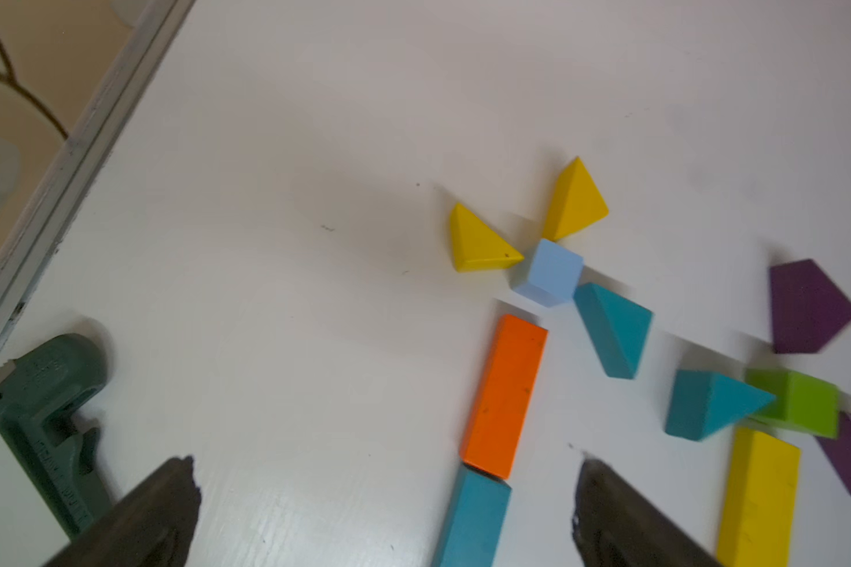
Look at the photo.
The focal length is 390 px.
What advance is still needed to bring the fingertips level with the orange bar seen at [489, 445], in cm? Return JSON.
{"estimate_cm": 9.8}

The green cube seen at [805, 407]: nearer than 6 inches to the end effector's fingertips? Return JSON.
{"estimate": false}

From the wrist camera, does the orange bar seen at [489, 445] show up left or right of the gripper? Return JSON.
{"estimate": "right"}

